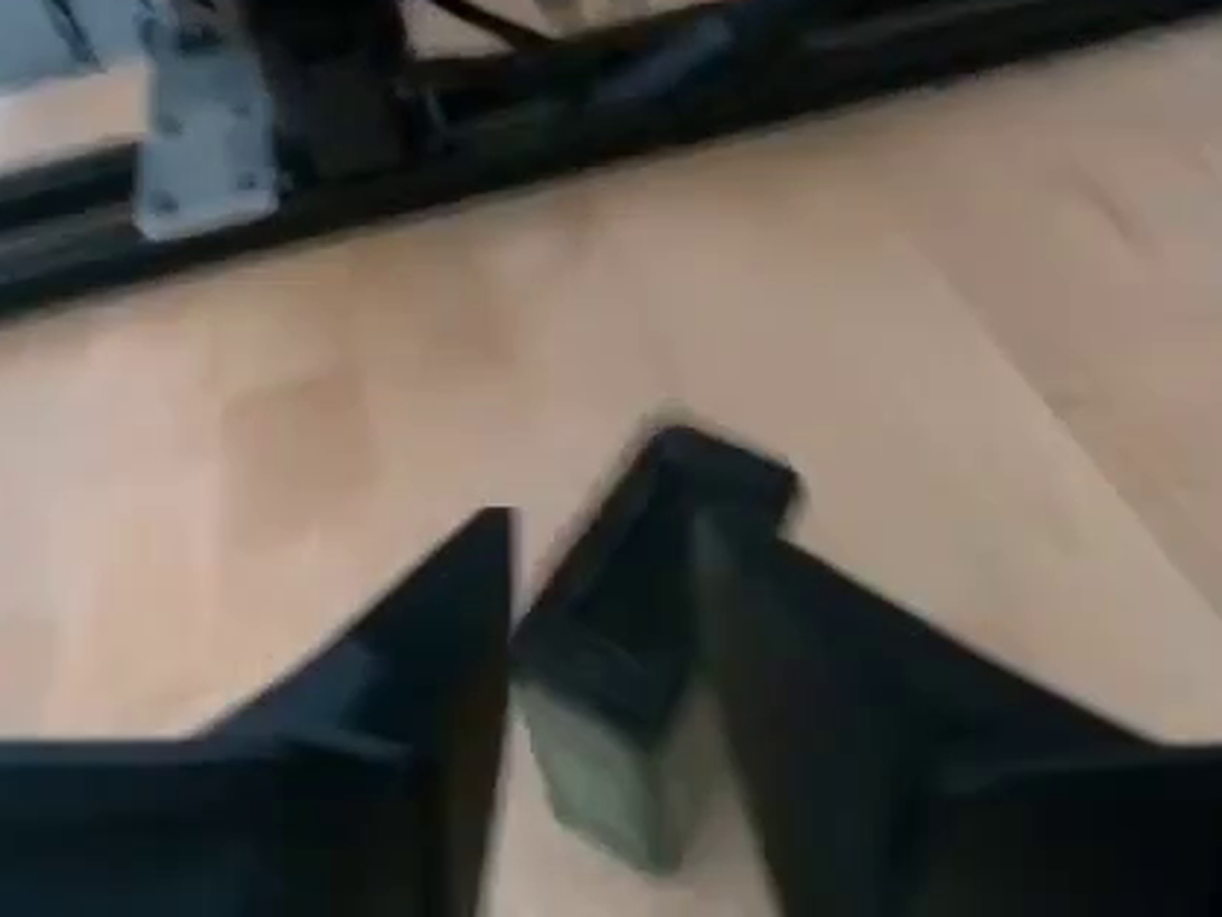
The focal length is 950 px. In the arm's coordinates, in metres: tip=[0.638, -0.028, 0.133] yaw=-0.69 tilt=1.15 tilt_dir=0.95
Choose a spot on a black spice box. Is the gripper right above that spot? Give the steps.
Black spice box: at (631, 651)
Where the gripper would land: (631, 757)
Gap right in the image ≈ 0.002 m
Gap up in the image ≈ 0.013 m
Image right, in the arm's axes = (cos(yaw), sin(yaw)) = (cos(-0.69), sin(-0.69)) = (0.771, -0.637)
Image up, in the arm's axes = (-sin(yaw), cos(yaw)) = (0.637, 0.771)
Move = gap right × image right + gap up × image up = 0.002 × (0.771, -0.637) + 0.013 × (0.637, 0.771) = (0.010, 0.009) m
Target = tip + move = (0.638, -0.028) + (0.010, 0.009) = (0.648, -0.019) m
Length of the move = √(0.010² + 0.009²) = 0.013 m
Lined up (within 0.02 m)? 0.013 < 0.02, so yes
